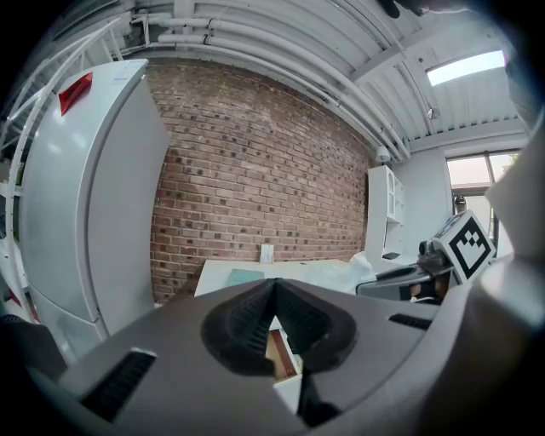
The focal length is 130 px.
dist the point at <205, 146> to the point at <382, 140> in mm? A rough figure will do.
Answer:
2496 millimeters.
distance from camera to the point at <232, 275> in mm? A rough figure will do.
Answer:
553 millimeters.
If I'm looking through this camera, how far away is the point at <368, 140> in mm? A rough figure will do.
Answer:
1624 millimeters.
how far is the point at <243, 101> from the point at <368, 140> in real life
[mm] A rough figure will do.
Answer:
1990 millimeters.
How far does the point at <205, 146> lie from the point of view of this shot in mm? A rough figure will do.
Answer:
756 millimeters.
